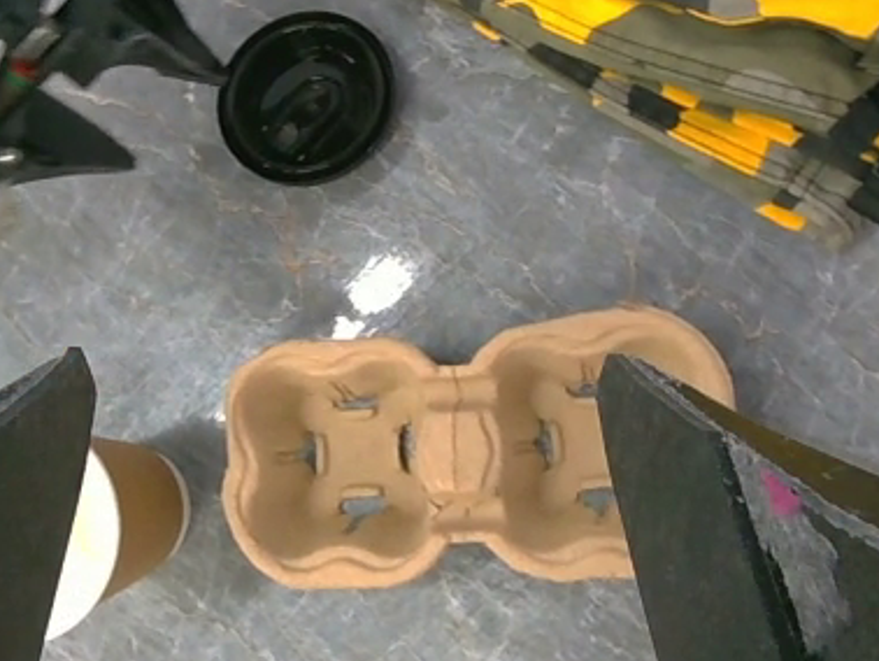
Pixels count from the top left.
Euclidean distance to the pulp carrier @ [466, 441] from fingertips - 23.3 cm
